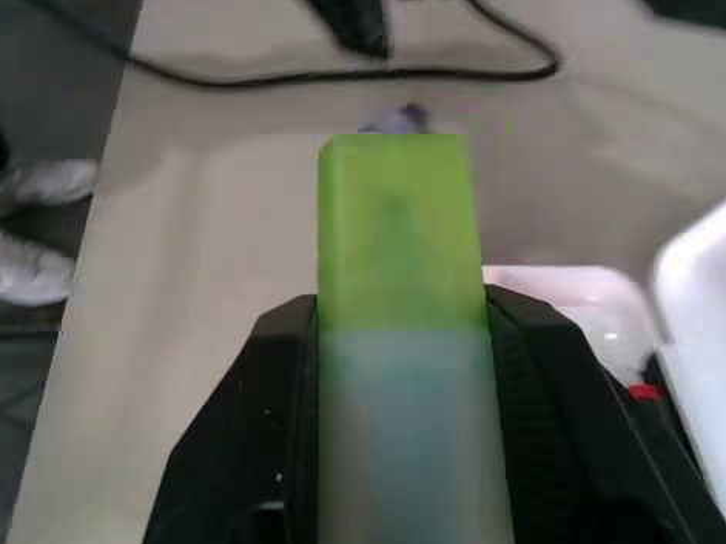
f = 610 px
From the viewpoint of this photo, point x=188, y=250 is 0.231 metres away.
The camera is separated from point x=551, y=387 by 0.069 metres.
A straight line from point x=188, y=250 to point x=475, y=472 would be 0.175 metres long.
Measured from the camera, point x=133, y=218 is 0.239 metres away.
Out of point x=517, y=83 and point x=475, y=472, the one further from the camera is point x=517, y=83.
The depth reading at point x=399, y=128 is 0.256 metres.
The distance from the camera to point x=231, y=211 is 0.242 metres.
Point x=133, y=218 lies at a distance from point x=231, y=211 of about 0.039 metres.
